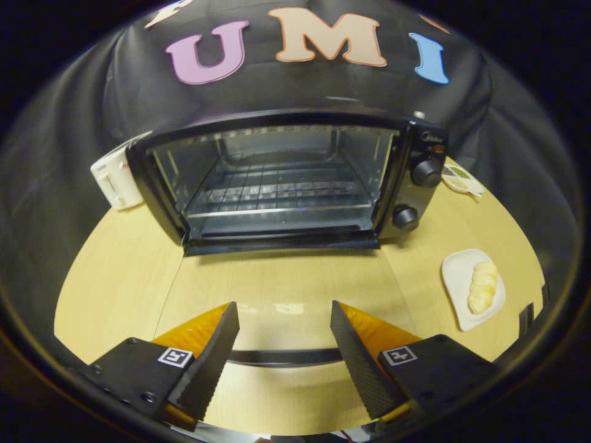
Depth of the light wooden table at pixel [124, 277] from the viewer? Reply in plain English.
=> The camera's distance to the light wooden table at pixel [124, 277] comes out to 23.9 centimeters.
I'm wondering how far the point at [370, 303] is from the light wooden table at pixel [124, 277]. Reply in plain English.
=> Measured point to point, the light wooden table at pixel [124, 277] and the point at [370, 303] are 38.5 centimeters apart.
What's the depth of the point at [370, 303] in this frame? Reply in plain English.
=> In this image, the depth of the point at [370, 303] is roughly 21.2 centimeters.
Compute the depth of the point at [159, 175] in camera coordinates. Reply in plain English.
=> Measured from the camera, the point at [159, 175] is 17.5 centimeters away.
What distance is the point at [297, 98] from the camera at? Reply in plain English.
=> The camera's distance to the point at [297, 98] comes out to 51.9 centimeters.
